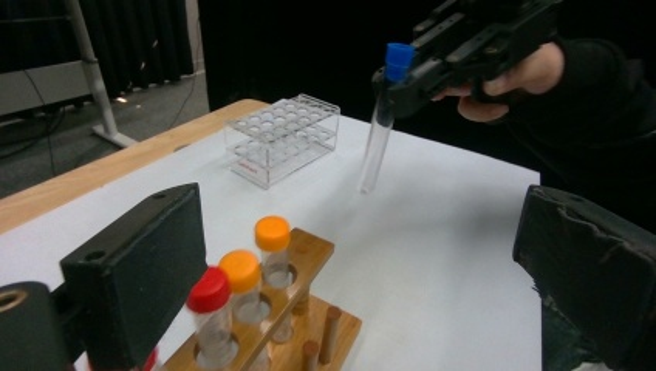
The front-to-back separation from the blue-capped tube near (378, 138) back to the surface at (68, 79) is 1.25 m.
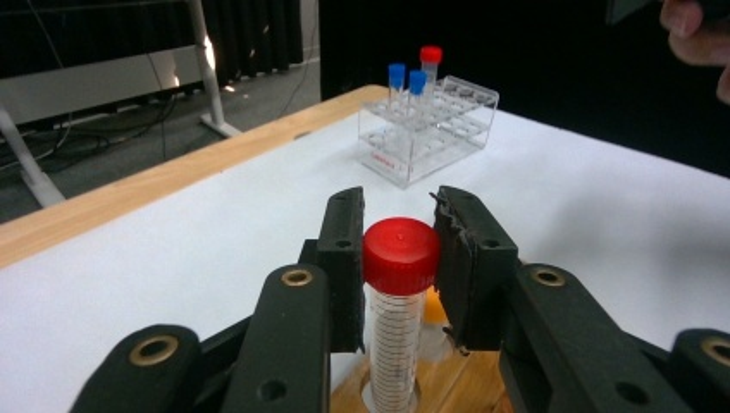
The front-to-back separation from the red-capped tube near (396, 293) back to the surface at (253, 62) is 2.28 m.
